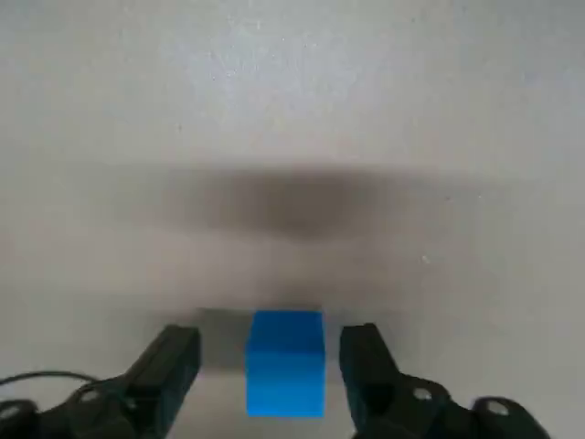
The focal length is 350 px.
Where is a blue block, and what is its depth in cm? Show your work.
Position in the image: (285, 347)
Opposite edges: (285, 311), (285, 416)
Apparent size = 416 - 311 = 105 px
Physical size ≈ 4.8 cm
Depth = focal length · physical size / apparent size = 350 · 4.8 / 105 = 16.0 cm
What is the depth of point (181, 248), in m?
0.177
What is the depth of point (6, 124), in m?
0.163
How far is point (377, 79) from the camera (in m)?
0.158
